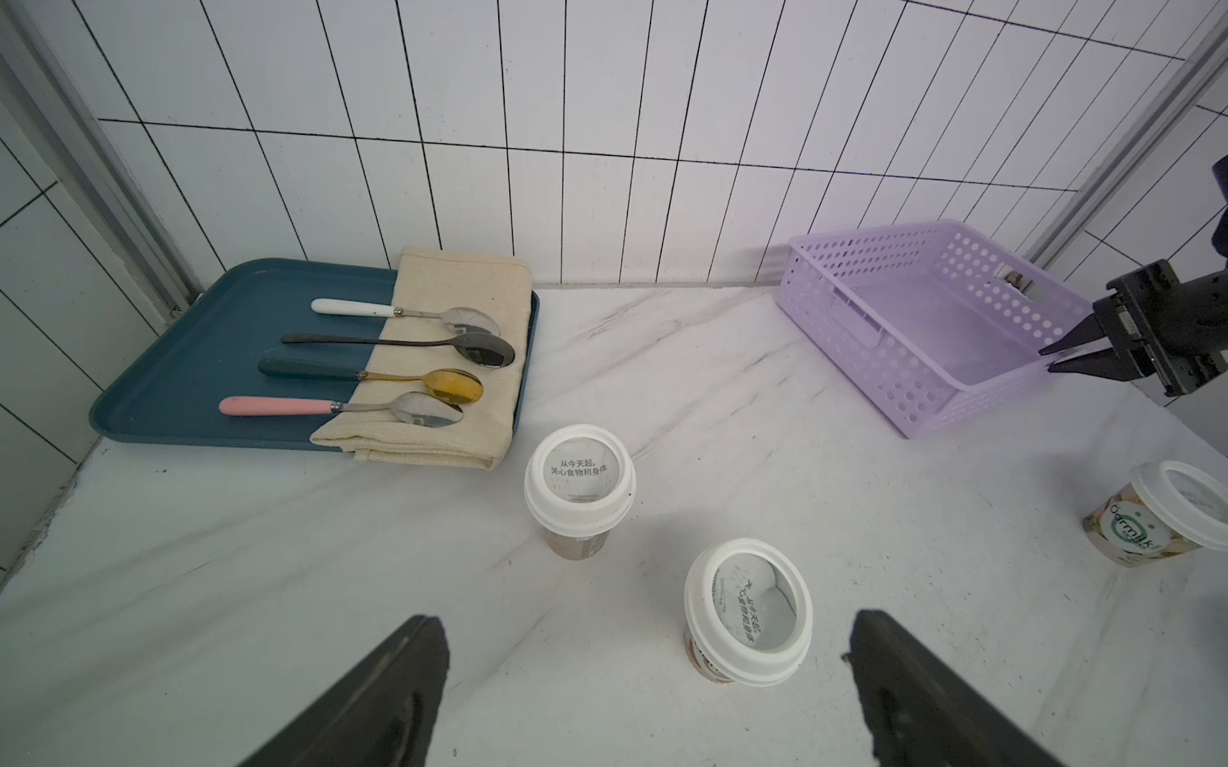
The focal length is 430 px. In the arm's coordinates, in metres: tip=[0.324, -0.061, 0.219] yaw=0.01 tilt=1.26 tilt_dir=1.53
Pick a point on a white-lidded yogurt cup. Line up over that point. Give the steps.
White-lidded yogurt cup: pixel (744, 597)
Going straight down, the gripper lands at: (570, 760)
Error right in the picture: about 0.087 m
Error up in the picture: about 0.061 m
Picture right, in the arm's axes = (cos(yaw), sin(yaw)) = (cos(0.01), sin(0.01)) = (1.000, 0.010)
Picture up, in the arm's axes = (-sin(yaw), cos(yaw)) = (-0.010, 1.000)
Move = error right * picture right + error up * picture up = 0.087 * (1.000, 0.010) + 0.061 * (-0.010, 1.000) = (0.086, 0.062) m
Goal = tip + move = (0.324, -0.061) + (0.086, 0.062) = (0.410, 0.001) m
Distance to move = sqrt(0.086^2 + 0.062^2) = 0.106 m
Lined up already (within 0.02 m)? 0.106 >= 0.02, so no
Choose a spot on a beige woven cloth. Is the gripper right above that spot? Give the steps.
Beige woven cloth: pixel (441, 280)
Going straight down, the gripper lands at: (570, 760)
Error right in the picture: about -0.174 m
Error up in the picture: about 0.360 m
Picture right, in the arm's axes = (cos(yaw), sin(yaw)) = (cos(0.01), sin(0.01)) = (1.000, 0.010)
Picture up, in the arm's axes = (-sin(yaw), cos(yaw)) = (-0.010, 1.000)
Move = error right * picture right + error up * picture up = -0.174 * (1.000, 0.010) + 0.360 * (-0.010, 1.000) = (-0.178, 0.358) m
Goal = tip + move = (0.324, -0.061) + (-0.178, 0.358) = (0.146, 0.297) m
Distance to move = sqrt((-0.178)^2 + 0.358^2) = 0.400 m
Lined up (within 0.02 m)? 0.400 >= 0.02, so no
